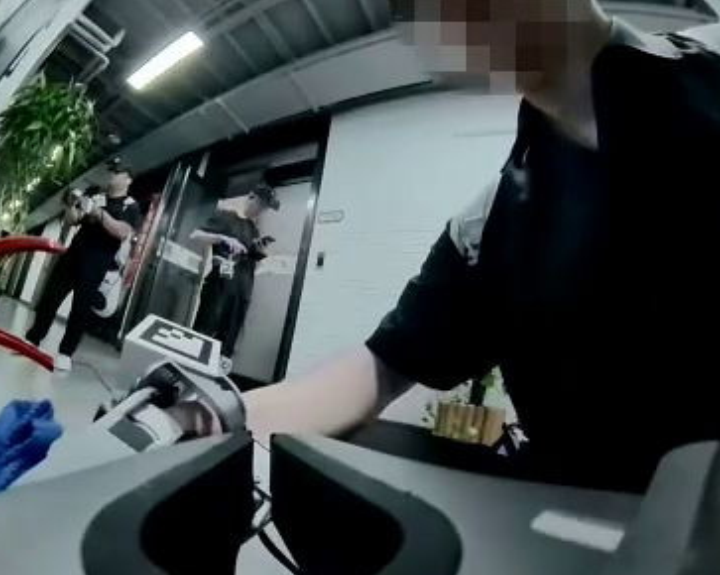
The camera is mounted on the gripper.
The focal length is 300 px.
line length point [151, 88] to point [213, 316] (feet): 10.6
distance camera to point [151, 88] (feet): 8.8
lens-to-point [189, 290] distance (feet): 10.5
depth to point [348, 167] (feet): 9.9
